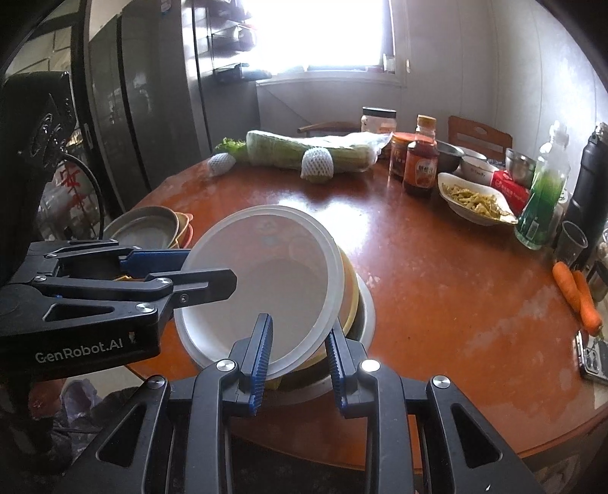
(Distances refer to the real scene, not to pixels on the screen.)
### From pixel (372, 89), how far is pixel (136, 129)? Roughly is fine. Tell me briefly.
Somewhere around 133 cm.

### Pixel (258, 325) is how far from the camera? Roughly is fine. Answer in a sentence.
I'd say 11 cm.

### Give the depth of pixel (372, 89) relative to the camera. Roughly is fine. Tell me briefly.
105 cm from the camera.

